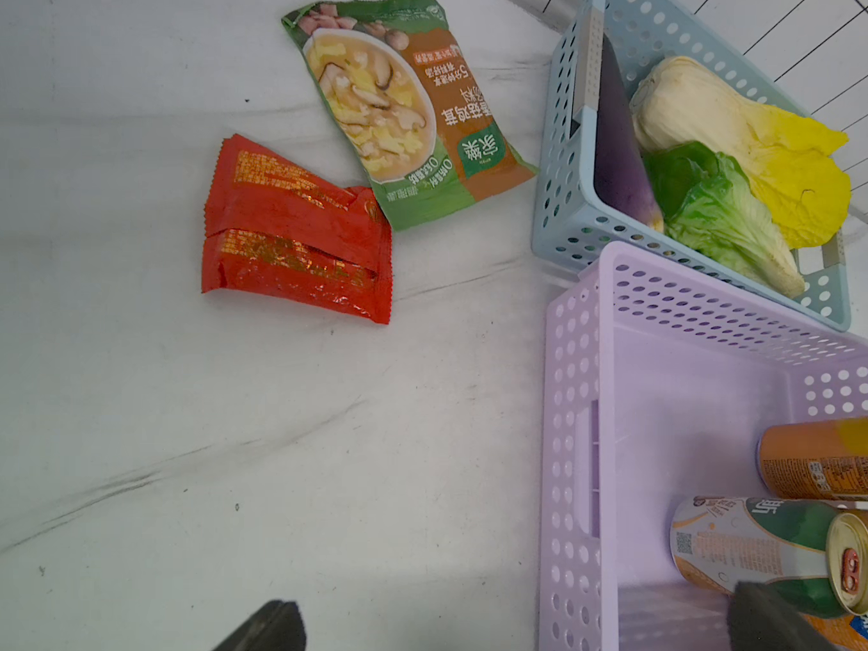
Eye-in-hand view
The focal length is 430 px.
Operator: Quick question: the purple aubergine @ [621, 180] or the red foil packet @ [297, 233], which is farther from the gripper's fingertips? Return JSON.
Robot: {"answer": "purple aubergine"}
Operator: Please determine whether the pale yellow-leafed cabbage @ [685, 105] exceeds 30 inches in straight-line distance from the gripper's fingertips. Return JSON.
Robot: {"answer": false}
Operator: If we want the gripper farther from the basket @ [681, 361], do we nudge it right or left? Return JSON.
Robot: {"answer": "left"}
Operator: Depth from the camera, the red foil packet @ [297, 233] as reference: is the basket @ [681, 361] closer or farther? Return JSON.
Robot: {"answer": "farther"}
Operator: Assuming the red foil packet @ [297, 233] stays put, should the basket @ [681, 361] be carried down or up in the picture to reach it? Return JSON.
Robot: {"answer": "up"}
